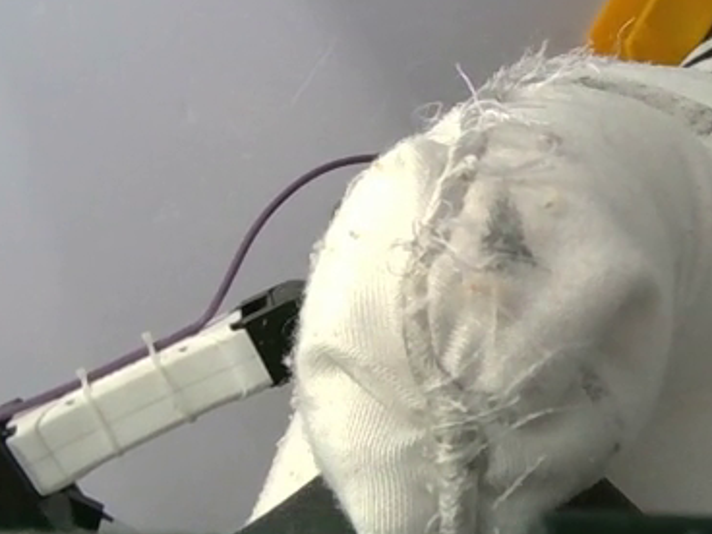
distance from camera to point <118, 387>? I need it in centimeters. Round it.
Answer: Approx. 65 cm
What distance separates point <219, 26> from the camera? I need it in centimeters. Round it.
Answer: Approx. 89 cm
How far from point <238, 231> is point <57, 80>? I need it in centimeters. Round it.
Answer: Approx. 22 cm
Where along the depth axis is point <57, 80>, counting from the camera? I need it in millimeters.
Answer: Approx. 886 mm
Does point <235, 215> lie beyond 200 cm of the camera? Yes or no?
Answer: No
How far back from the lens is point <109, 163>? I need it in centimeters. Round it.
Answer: Approx. 91 cm
